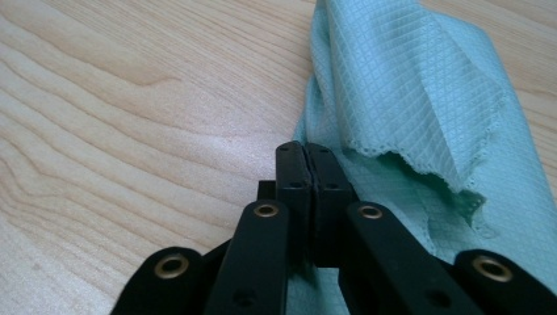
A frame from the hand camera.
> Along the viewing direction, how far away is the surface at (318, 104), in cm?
11.7 centimetres
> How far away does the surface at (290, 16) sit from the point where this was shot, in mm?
160 millimetres
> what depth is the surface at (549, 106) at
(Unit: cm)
14.0 centimetres
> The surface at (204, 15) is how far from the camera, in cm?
15.6 centimetres
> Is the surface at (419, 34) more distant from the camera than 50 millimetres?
yes
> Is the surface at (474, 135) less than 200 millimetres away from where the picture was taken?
yes
